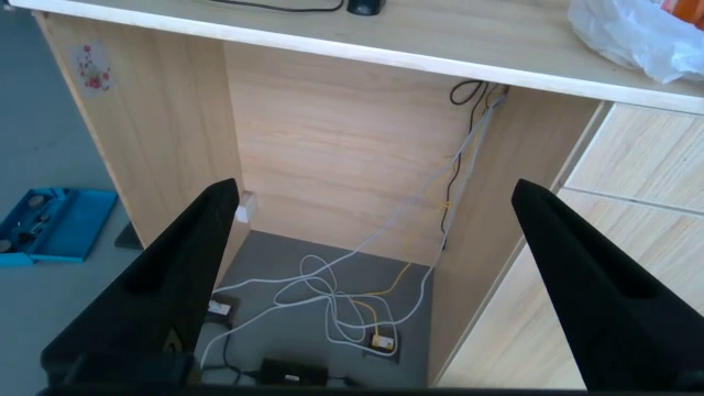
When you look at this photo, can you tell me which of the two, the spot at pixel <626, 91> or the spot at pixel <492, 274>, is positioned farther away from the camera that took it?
spot at pixel <492, 274>
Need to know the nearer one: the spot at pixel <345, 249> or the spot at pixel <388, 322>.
spot at pixel <388, 322>
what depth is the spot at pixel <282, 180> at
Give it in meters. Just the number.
1.28
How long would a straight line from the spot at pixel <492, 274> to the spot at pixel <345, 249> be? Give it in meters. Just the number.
0.78
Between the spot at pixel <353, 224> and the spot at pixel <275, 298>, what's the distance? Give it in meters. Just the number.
0.38
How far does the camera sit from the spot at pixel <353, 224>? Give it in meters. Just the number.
1.36
